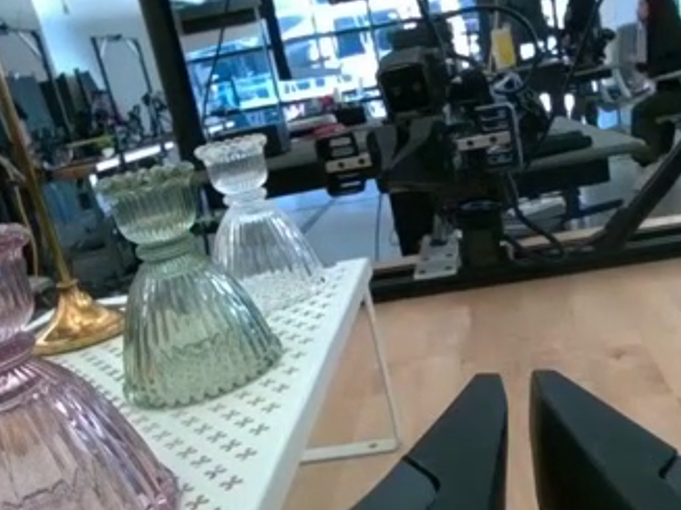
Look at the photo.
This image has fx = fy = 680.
Query: Tell me the distance from the viewpoint to the surface at (409, 417). I need it in inches. No need to be exact.
Result: 20in
Query: Camera-to-surface at (546, 298) range, in inches? No need to be exact.
Result: 27in
Query: how far between the surface at (121, 419) and the surface at (325, 415)
I need it in inches. No need to be exact.
Result: 13in
Query: what is the distance from camera to the surface at (134, 219) minus the distance to the surface at (654, 504)
I need it in inches. No need to be exact.
Result: 9in
Query: From where this photo was taken, how far away is the surface at (242, 365), in inches? No need to be exact.
Result: 11in
